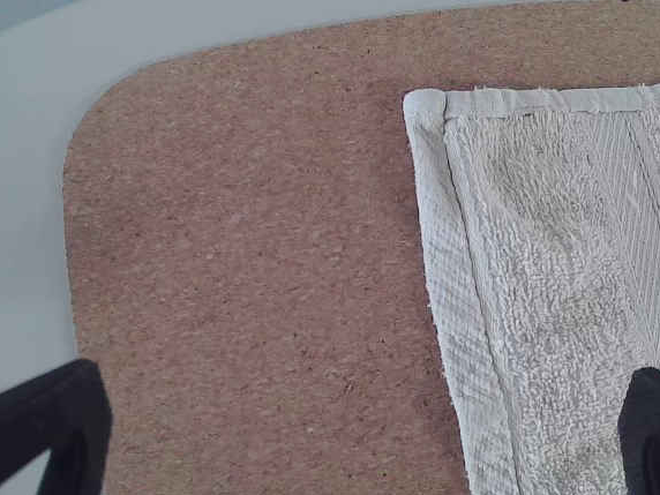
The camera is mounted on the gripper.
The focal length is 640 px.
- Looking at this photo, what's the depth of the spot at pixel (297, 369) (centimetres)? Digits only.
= 17.5
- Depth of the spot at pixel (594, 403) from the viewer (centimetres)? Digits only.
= 16.9
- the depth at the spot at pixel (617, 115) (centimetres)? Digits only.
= 19.8
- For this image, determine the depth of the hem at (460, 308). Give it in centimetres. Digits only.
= 17.8
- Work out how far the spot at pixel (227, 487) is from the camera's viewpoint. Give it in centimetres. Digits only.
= 16.5
